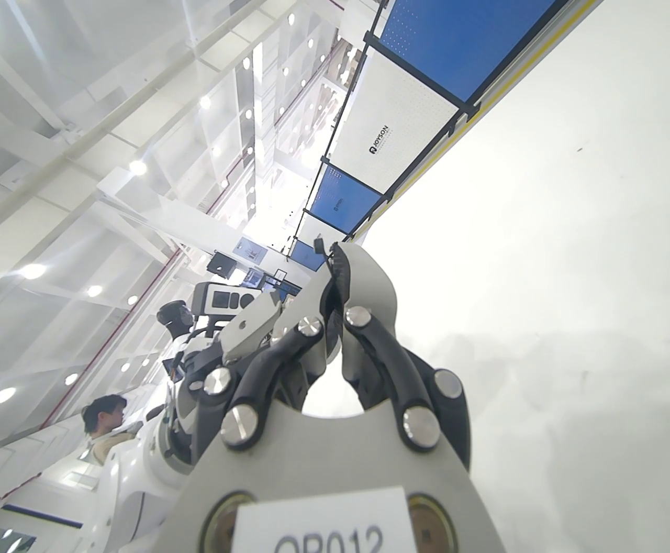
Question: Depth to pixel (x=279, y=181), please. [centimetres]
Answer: 553 centimeters

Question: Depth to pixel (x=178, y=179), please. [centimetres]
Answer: 407 centimeters

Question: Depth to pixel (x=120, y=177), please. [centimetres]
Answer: 306 centimeters

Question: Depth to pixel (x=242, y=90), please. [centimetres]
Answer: 432 centimeters

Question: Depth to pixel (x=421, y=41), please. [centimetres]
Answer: 158 centimeters

